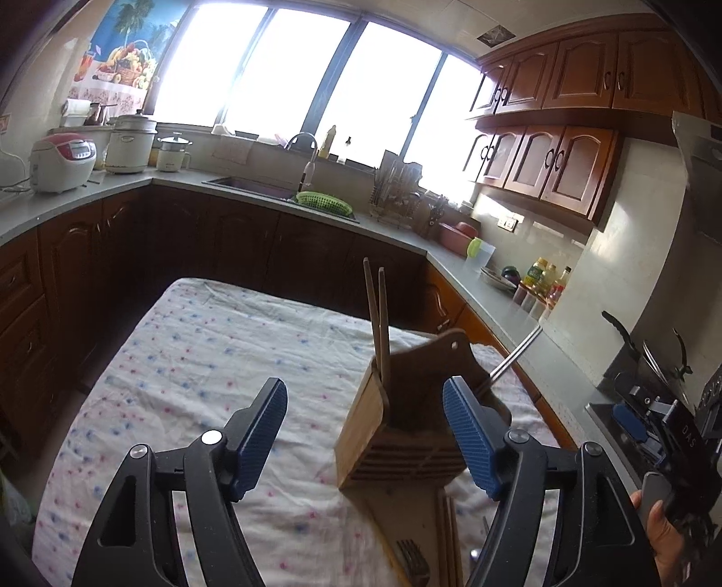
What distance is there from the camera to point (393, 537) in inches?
8.37

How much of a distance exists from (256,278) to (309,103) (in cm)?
124.7

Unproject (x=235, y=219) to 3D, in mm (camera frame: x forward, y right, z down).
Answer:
(1099, -582, -399)

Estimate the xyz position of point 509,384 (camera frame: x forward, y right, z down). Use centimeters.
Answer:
(56.1, 32.9, 17.3)

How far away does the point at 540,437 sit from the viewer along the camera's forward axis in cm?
42.3

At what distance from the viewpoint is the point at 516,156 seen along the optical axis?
44.16 inches

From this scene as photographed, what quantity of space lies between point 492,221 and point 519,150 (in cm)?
63.1

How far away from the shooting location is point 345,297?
1.368 meters

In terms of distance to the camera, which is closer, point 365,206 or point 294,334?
point 294,334

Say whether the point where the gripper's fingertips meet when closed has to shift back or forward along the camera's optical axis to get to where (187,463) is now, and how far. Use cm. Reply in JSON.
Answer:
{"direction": "back", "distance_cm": 7.3}

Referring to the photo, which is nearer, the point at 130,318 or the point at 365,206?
the point at 130,318

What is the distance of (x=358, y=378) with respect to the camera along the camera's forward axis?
42.2 cm

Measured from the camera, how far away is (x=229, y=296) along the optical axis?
467 mm

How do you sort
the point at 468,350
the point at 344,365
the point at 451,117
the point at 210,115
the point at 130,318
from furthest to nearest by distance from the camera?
the point at 451,117 > the point at 210,115 > the point at 130,318 > the point at 344,365 > the point at 468,350

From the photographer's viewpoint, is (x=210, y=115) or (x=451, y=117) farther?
(x=451, y=117)

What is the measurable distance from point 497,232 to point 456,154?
661mm

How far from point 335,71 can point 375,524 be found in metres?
2.137

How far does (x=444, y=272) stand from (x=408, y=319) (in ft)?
1.041

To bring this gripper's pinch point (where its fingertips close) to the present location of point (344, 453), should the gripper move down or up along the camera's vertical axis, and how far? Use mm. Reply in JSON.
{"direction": "down", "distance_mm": 114}

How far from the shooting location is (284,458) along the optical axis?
0.855 ft

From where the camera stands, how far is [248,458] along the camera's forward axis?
0.228ft

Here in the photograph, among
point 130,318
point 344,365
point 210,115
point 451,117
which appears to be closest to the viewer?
point 344,365

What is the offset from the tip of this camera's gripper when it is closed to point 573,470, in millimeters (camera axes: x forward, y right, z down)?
(-75, 64, 14)

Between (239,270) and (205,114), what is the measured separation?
50.50 inches

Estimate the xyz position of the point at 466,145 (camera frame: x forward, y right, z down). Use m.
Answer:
(1.618, 0.712, -1.153)

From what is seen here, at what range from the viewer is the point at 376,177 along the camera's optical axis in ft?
4.752

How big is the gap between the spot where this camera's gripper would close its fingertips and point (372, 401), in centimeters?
10.0
